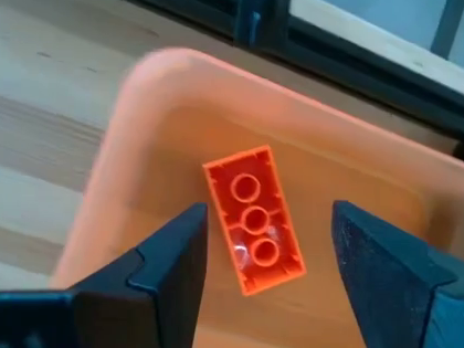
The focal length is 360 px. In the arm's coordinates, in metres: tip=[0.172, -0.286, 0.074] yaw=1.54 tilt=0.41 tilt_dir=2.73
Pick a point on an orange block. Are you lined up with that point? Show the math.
Orange block: at (253, 220)
Where the gripper would land: (242, 195)
Error right in the picture: about 0.005 m
Error up in the picture: about -0.012 m
Picture right, in the arm's axes = (cos(yaw), sin(yaw)) = (cos(1.54), sin(1.54)) = (0.031, 1.000)
Picture up, in the arm's axes = (-sin(yaw), cos(yaw)) = (-1.000, 0.031)
Move = error right * picture right + error up * picture up = 0.005 * (0.031, 1.000) + (-0.012) * (-1.000, 0.031) = (0.012, 0.005) m
New position = tip + move = (0.172, -0.286) + (0.012, 0.005) = (0.184, -0.281) m
Length of the move = sqrt(0.012^2 + 0.005^2) = 0.013 m
Lined up (within 0.02 m)? 0.013 < 0.02, so yes
